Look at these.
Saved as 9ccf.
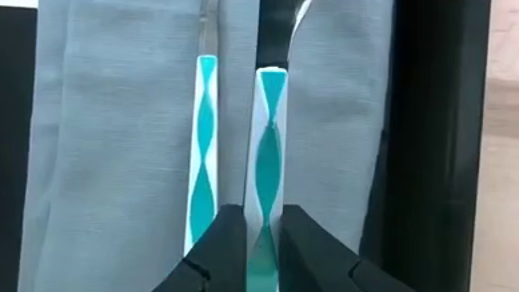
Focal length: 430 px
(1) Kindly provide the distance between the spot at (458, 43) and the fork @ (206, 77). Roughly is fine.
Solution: About 8 centimeters, straight-line.
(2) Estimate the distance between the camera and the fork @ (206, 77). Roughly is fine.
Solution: 15 centimeters, roughly.
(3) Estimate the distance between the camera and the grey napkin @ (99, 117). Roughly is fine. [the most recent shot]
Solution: I'd estimate 16 centimeters.
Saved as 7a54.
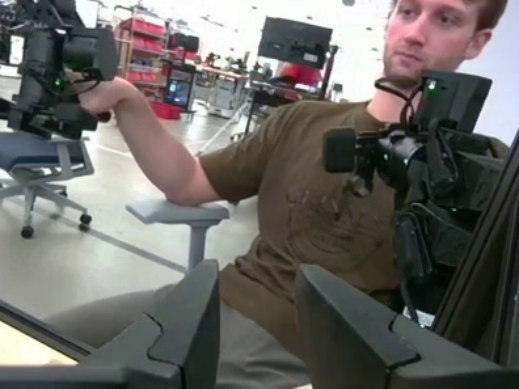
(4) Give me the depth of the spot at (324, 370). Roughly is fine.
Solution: About 9 centimeters.
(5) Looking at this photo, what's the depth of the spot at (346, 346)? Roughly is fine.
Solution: It's 7 centimeters away.
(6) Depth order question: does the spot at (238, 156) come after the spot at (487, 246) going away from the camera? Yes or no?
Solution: Yes.
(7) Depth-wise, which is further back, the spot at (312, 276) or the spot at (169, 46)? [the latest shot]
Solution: The spot at (169, 46), it's more distant.
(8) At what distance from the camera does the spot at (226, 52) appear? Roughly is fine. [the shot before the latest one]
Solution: The spot at (226, 52) sits about 15 centimeters away.
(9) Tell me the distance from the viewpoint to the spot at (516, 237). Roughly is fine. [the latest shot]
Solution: 18 centimeters, roughly.
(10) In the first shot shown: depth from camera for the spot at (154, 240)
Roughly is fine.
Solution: Around 15 centimeters.
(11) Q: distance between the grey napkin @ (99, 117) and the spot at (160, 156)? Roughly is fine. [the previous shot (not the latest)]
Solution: Straight line: 3 centimeters.
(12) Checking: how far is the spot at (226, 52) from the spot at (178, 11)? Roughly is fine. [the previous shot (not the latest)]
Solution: It's about 2 centimeters.
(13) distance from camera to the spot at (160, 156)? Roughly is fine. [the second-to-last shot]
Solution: It's about 15 centimeters away.
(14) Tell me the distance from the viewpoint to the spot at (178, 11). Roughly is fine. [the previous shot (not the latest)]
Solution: 15 centimeters, roughly.
